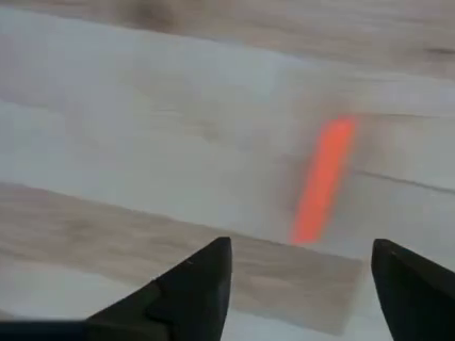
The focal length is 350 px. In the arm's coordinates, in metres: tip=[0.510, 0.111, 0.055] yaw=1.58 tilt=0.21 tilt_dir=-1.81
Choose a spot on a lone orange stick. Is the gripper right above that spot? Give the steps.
Lone orange stick: at (323, 178)
Going straight down, the gripper lands at: (316, 197)
Gap right in the image ≈ 0.003 m
Gap up in the image ≈ 0.010 m
Image right, in the arm's axes = (cos(yaw), sin(yaw)) = (cos(1.58), sin(1.58)) = (-0.009, 1.000)
Image up, in the arm's axes = (-sin(yaw), cos(yaw)) = (-1.000, -0.009)
Move = gap right × image right + gap up × image up = 0.003 × (-0.009, 1.000) + 0.010 × (-1.000, -0.009) = (-0.010, 0.003) m
Target = tip + move = (0.510, 0.111) + (-0.010, 0.003) = (0.500, 0.114) m
Distance to move = √((-0.010)² + 0.003²) = 0.010 m
Lined up (within 0.02 m)? 0.010 < 0.02, so yes
